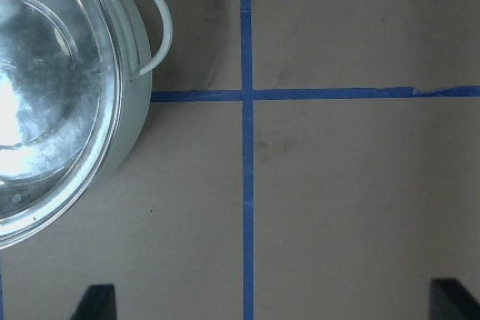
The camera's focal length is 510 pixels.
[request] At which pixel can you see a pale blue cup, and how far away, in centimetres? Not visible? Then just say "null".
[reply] null
[request] What direction, left or right, puts the gripper in line with the lid located at column 16, row 116? Not visible? Then just say "null".
[reply] Left!
